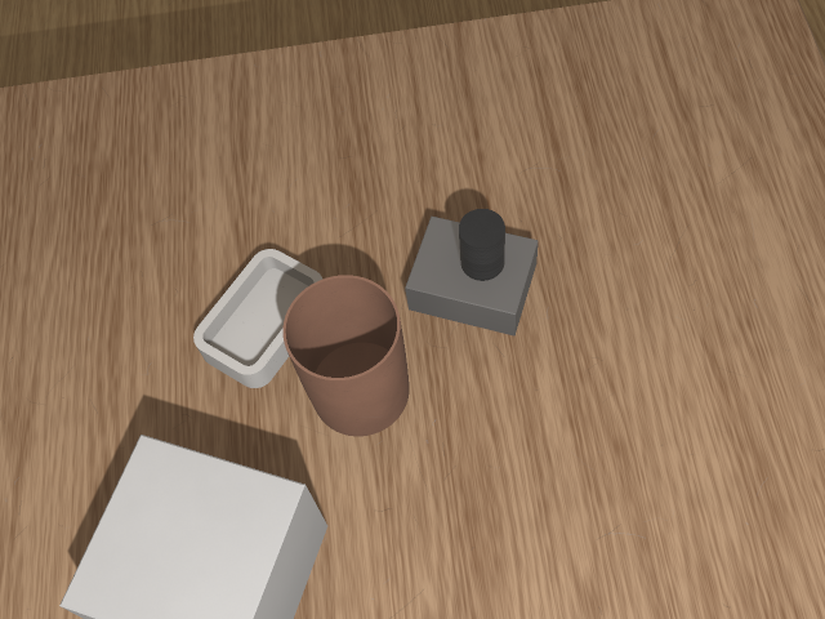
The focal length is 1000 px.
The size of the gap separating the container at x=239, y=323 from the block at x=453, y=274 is 0.046 metres.
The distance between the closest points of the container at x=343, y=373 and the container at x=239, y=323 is 0.018 metres.
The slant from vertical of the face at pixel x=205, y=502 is 90°.
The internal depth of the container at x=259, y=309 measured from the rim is 0.013 metres.
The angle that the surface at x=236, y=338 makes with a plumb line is 90°.
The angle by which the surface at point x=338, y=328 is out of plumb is 1°.
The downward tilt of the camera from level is 62°.
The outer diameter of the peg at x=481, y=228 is 0.024 metres.
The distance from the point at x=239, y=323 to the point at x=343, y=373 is 0.069 metres.
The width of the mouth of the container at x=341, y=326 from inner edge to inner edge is 0.053 metres.
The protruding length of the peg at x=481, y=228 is 0.034 metres.
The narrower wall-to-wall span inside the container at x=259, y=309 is 0.036 metres.
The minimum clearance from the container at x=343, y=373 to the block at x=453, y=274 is 0.027 metres.
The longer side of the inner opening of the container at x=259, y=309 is 0.061 metres.
